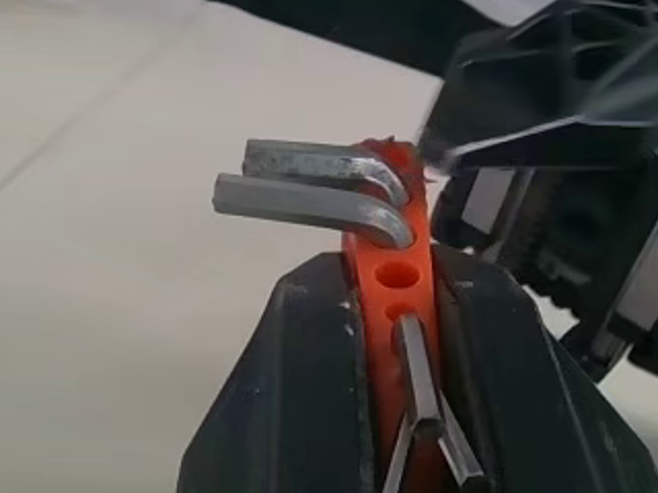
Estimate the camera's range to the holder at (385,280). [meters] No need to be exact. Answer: 0.09 m
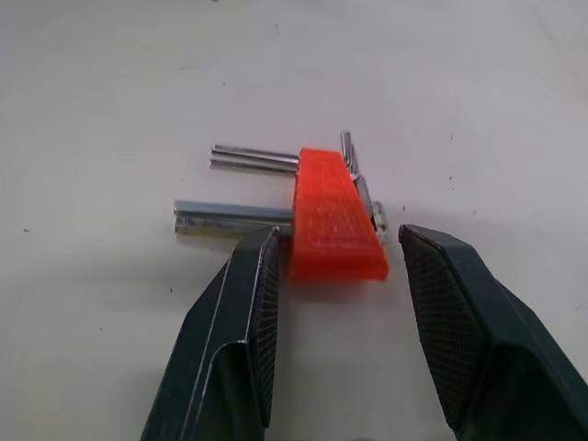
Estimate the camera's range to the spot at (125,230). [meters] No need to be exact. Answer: 0.10 m
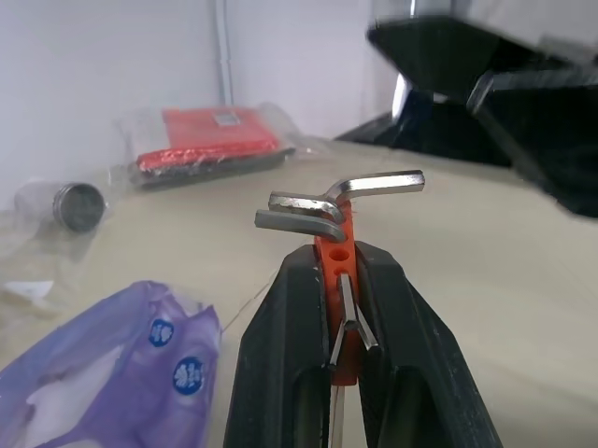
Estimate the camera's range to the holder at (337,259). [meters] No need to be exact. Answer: 0.08 m
